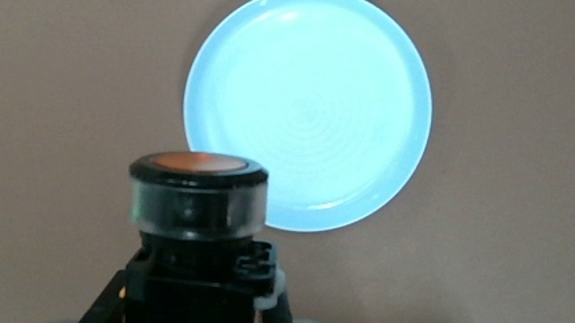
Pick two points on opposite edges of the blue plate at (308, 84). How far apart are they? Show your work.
True span ≈ 18.5 cm
Edges: (227, 18), (398, 190)
Span in the image = √((398 − 227)² + (190 − 18)²) = 243 px
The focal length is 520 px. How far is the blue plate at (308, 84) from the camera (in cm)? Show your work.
Distance = focal length × true span ÷ span in the image = 520 × 18.5 ÷ 243 = 39.6 cm
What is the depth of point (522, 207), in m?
0.407
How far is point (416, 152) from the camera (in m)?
0.390
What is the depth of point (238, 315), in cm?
12.3
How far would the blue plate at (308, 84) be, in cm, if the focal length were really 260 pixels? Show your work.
Distance = focal length × true span ÷ span in the image = 260 × 18.5 ÷ 243 = 19.8 cm
